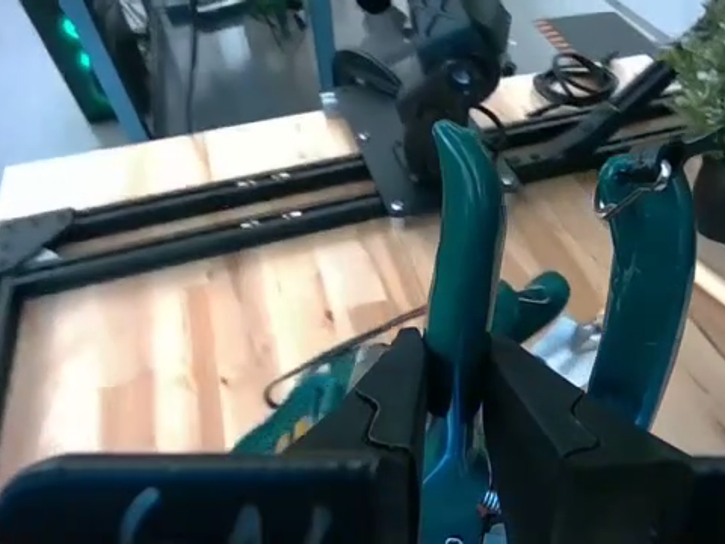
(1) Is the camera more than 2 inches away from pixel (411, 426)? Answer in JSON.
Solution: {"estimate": true}
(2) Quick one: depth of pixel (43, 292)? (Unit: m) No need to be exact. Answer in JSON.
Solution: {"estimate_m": 0.41}
